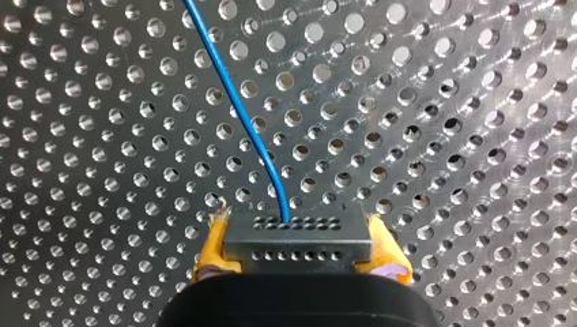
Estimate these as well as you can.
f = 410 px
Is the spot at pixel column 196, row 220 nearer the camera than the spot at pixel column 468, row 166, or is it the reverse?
The spot at pixel column 468, row 166.
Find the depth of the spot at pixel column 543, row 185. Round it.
22 cm.
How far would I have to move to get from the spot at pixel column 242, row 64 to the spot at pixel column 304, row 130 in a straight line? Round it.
5 cm.
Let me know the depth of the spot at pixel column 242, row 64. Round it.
21 cm.
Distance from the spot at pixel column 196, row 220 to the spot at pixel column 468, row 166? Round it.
16 cm.
